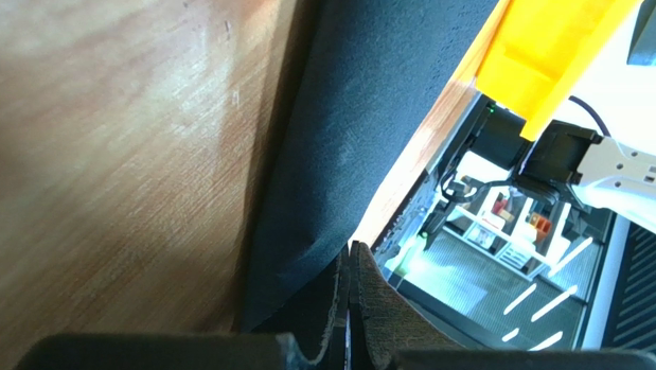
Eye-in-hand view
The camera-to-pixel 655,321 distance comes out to one hundred twenty-five inches.
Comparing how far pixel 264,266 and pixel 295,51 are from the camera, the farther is pixel 264,266.
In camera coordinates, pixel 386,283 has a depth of four inches.
